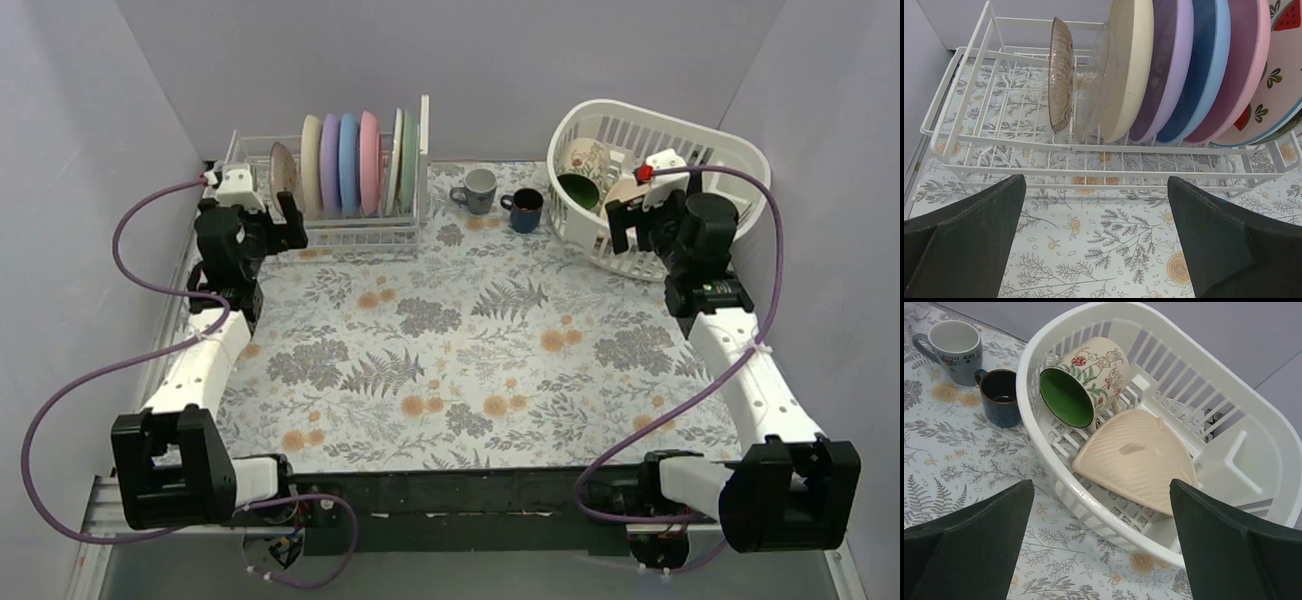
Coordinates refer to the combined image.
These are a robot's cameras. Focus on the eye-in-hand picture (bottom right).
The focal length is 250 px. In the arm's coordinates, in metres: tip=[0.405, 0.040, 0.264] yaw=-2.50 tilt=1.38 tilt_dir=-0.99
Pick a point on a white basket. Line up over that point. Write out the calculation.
White basket: pixel (1252, 401)
Going straight down, the gripper lands at: (1054, 543)
Offset right in the picture ≈ 0.278 m
Offset up in the picture ≈ 0.208 m
Picture right, in the arm's axes = (cos(yaw), sin(yaw)) = (cos(-2.50), sin(-2.50)) = (-0.801, -0.598)
Picture up, in the arm's axes = (-sin(yaw), cos(yaw)) = (0.598, -0.801)
Move = offset right × picture right + offset up × picture up = 0.278 × (-0.801, -0.598) + 0.208 × (0.598, -0.801) = (-0.098, -0.333) m
New position = tip + move = (0.405, 0.040) + (-0.098, -0.333) = (0.307, -0.293) m
Distance to move = √((-0.098)² + (-0.333)²) = 0.347 m
Lined up already (within 0.02 m)? 0.347 ≥ 0.02, so no
